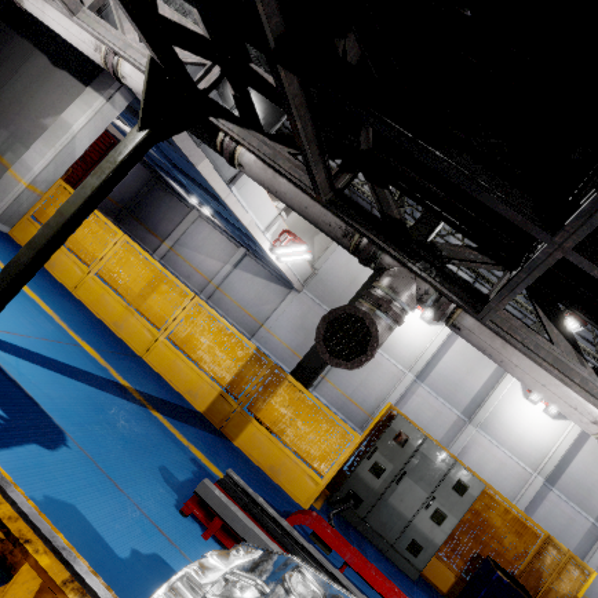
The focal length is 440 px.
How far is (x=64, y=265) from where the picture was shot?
9245 millimetres

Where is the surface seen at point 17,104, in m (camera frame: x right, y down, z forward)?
(-5.84, -4.08, 10.17)

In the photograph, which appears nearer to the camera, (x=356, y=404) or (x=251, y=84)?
(x=251, y=84)

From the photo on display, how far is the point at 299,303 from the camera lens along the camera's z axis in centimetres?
2515

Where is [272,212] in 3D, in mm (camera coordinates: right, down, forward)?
(-922, -3261, 17138)

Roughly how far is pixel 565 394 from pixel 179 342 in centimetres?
650

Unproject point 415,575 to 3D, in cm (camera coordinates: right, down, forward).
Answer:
(217, 510, 776)

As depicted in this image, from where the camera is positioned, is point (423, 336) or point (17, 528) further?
point (423, 336)

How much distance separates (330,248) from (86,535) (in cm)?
2275

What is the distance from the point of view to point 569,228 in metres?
1.92

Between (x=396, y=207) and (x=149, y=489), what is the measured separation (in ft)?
12.6

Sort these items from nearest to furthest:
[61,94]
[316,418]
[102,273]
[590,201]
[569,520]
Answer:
[590,201] < [316,418] < [102,273] < [61,94] < [569,520]

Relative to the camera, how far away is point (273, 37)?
2.66m

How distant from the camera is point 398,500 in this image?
26.6 ft

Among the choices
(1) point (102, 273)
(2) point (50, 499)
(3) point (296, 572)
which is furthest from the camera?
(1) point (102, 273)

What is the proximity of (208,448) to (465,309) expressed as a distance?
14.8 feet

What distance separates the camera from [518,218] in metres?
2.16

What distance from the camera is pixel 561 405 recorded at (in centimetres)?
389

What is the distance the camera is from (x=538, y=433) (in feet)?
68.7

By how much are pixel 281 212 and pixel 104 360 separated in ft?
38.1

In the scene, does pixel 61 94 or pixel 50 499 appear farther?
pixel 61 94

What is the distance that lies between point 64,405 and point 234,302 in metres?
21.2

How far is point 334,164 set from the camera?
20.9m
